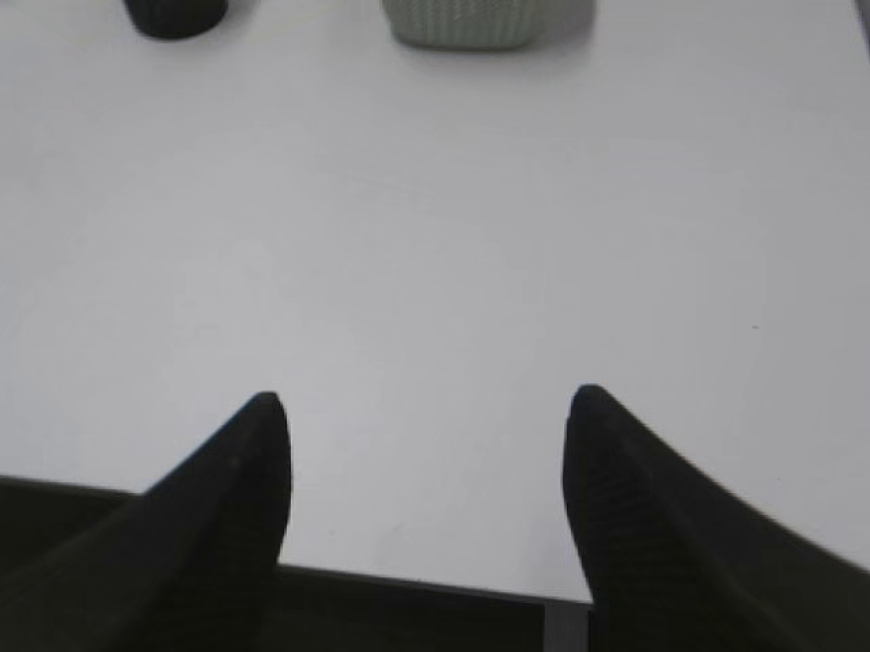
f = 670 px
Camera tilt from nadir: 30°
